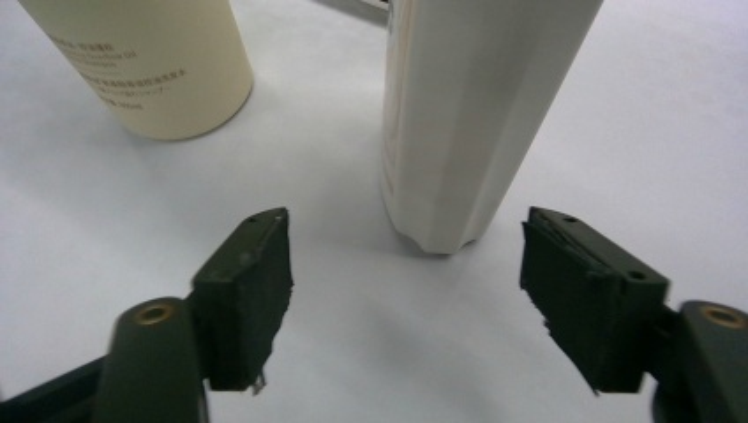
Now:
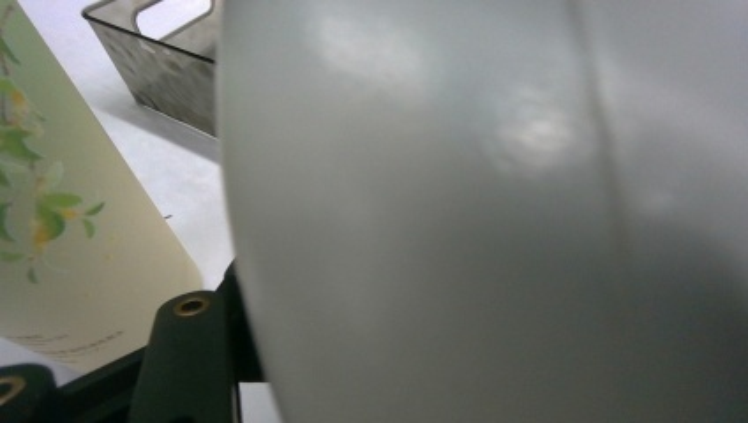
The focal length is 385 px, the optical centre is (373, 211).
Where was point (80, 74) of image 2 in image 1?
out of view
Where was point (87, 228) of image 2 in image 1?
out of view
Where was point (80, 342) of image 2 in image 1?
[147, 72]
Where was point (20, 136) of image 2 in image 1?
out of view
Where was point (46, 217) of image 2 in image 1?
out of view
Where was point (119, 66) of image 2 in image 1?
out of view
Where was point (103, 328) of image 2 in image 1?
[167, 59]
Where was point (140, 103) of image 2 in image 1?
out of view
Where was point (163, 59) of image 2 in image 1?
out of view
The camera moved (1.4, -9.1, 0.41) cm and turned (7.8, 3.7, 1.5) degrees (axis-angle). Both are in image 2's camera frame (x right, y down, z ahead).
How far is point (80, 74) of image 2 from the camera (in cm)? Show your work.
Same point in image 1: out of view, so can't triangulate
Depth ≈ 35.1 cm
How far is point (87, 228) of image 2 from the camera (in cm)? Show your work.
Same point in image 1: out of view, so can't triangulate
Depth ≈ 13.2 cm
